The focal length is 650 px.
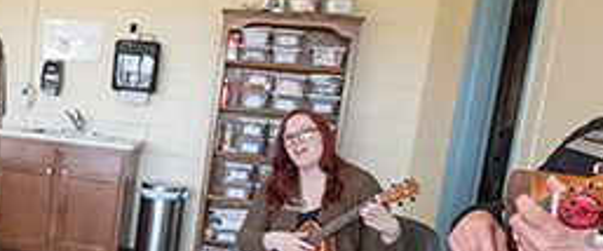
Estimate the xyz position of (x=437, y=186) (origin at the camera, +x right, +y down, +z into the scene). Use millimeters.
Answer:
(702, 340, 3797)

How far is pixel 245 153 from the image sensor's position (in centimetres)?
425

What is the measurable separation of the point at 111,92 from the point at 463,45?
88.5 inches

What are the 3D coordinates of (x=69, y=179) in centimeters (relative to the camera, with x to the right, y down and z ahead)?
(-146, 34, 389)

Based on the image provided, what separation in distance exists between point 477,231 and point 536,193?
6.4 inches

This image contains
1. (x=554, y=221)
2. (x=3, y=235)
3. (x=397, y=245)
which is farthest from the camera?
(x=3, y=235)

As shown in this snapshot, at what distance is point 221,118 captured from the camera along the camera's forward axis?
4.45 meters

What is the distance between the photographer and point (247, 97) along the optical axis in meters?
4.27

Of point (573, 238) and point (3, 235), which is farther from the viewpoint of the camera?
point (3, 235)

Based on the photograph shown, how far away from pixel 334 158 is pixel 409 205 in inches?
72.1

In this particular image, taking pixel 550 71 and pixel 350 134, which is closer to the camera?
pixel 550 71

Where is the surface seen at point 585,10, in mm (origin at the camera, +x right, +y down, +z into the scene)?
(900, -372, 2474)

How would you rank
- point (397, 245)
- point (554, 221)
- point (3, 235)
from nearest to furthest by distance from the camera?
point (554, 221) < point (397, 245) < point (3, 235)

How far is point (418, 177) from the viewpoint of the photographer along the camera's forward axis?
429 centimetres

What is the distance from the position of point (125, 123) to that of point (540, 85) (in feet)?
8.88

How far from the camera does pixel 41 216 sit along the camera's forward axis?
12.8ft

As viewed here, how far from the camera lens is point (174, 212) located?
4.07 meters

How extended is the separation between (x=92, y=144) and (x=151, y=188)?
18.8 inches

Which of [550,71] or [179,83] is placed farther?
[179,83]

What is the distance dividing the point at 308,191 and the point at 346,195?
148mm

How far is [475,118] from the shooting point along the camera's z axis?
140 inches

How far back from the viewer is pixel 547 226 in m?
0.78

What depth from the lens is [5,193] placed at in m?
3.88
